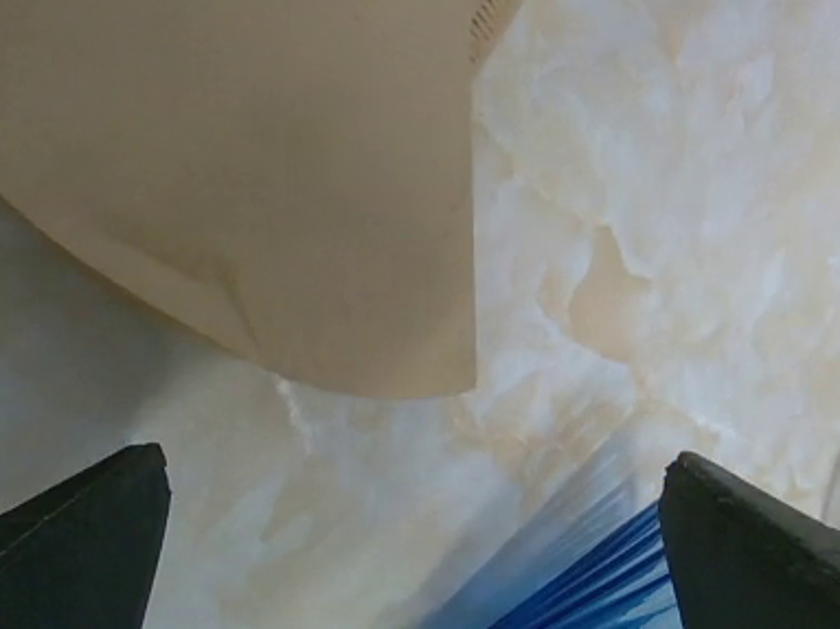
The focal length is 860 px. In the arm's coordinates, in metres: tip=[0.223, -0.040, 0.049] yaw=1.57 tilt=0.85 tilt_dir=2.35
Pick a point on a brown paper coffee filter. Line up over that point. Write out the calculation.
Brown paper coffee filter: pixel (196, 79)
Spot straight below the gripper: (291, 411)
Gap right in the image: about -0.017 m
Gap up in the image: about 0.065 m
Image right, in the arm's axes = (cos(yaw), sin(yaw)) = (cos(1.57), sin(1.57)) = (0.001, 1.000)
Image up, in the arm's axes = (-sin(yaw), cos(yaw)) = (-1.000, 0.001)
Move = gap right * image right + gap up * image up = -0.017 * (0.001, 1.000) + 0.065 * (-1.000, 0.001) = (-0.065, -0.017) m
New position = tip + move = (0.223, -0.040) + (-0.065, -0.017) = (0.158, -0.057) m
Distance to move = sqrt((-0.065)^2 + (-0.017)^2) = 0.067 m
Lined up before the move (within 0.02 m)? 0.067 >= 0.02, so no
